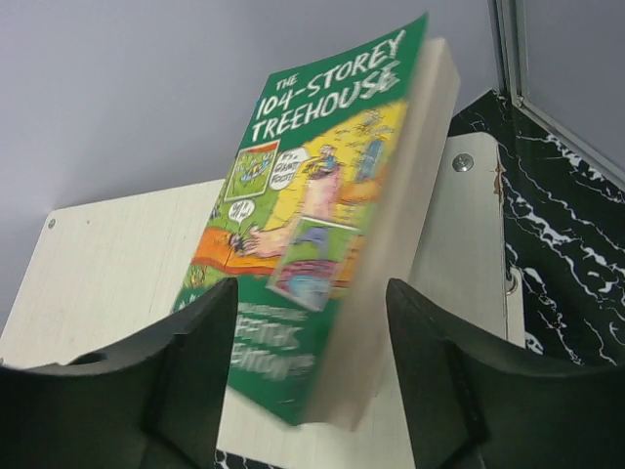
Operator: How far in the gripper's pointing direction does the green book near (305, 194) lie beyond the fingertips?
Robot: 66 mm
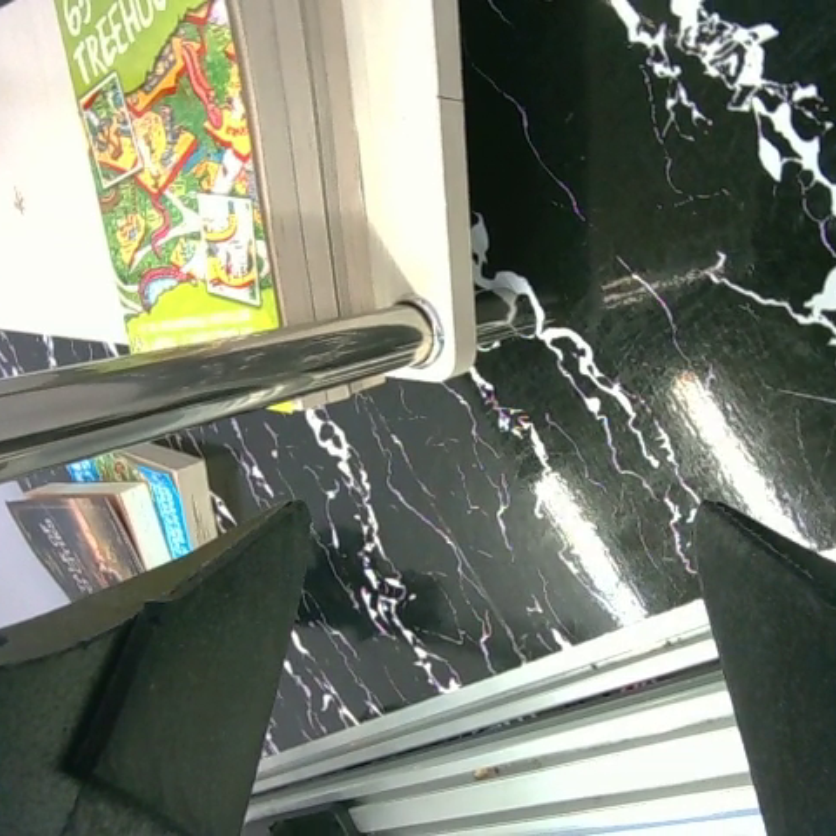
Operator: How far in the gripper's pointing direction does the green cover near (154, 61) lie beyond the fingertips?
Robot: 190 mm
